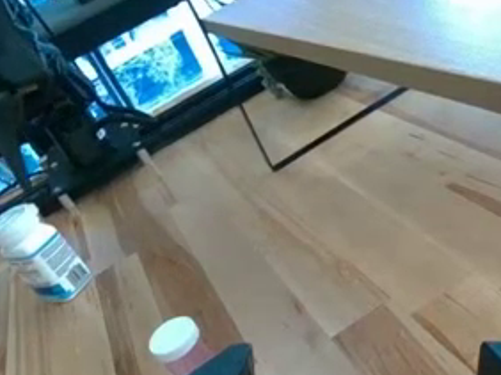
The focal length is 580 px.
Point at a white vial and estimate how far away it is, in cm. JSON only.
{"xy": [38, 251], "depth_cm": 47.2}
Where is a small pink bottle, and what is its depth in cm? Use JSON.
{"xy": [176, 345], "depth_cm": 29.4}
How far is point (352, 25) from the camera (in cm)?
29.1
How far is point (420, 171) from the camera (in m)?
0.453
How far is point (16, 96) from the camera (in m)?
0.482
